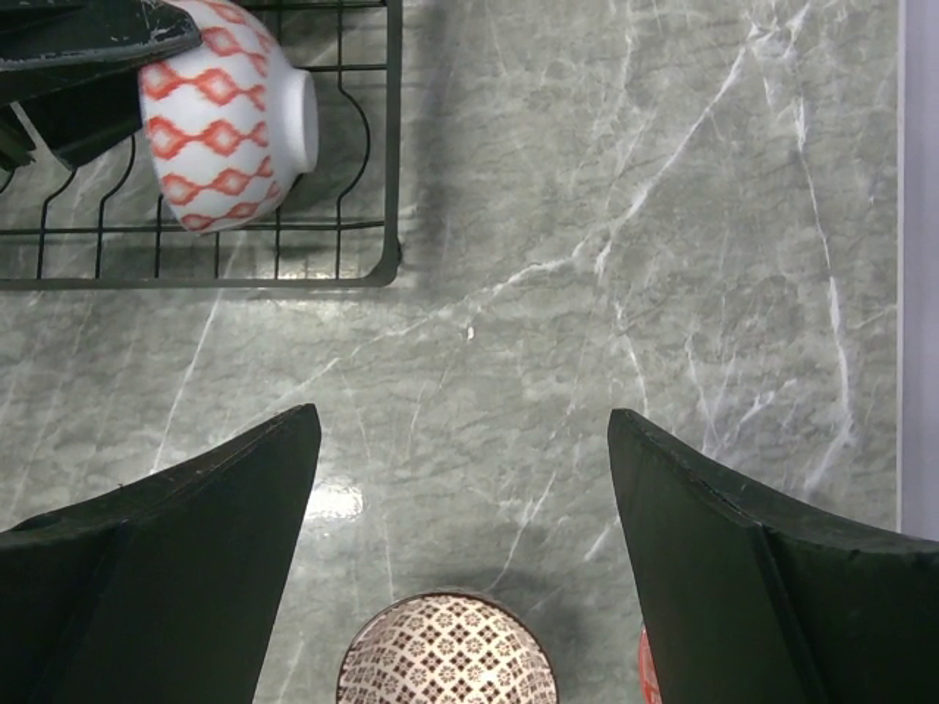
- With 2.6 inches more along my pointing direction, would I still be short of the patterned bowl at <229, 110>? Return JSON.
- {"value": true}
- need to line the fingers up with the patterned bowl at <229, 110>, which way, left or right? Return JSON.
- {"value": "left"}
